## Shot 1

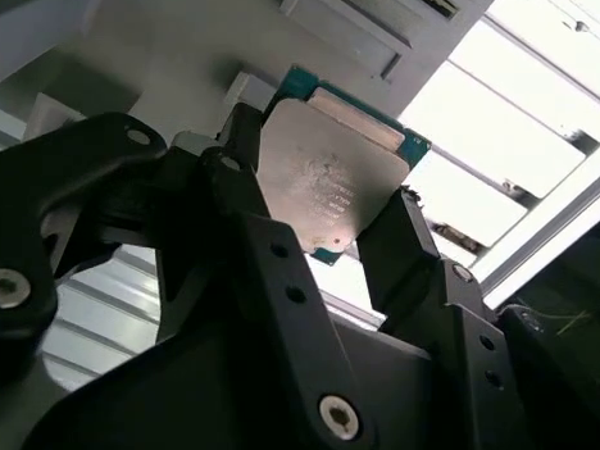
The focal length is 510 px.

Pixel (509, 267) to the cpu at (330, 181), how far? 199 mm.
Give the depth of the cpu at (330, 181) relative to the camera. 143 mm.
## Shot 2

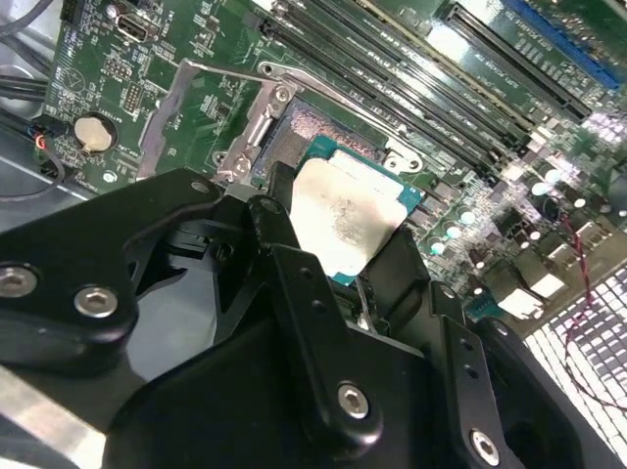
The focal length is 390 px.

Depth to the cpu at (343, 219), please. 144 mm.
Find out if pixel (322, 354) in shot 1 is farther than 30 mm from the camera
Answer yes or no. Yes.
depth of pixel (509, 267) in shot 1 302 mm.
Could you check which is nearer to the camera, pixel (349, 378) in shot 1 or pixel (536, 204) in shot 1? Pixel (349, 378) in shot 1.
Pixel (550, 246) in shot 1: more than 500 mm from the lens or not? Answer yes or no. No.
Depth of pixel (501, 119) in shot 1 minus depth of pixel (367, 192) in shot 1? 102 mm.
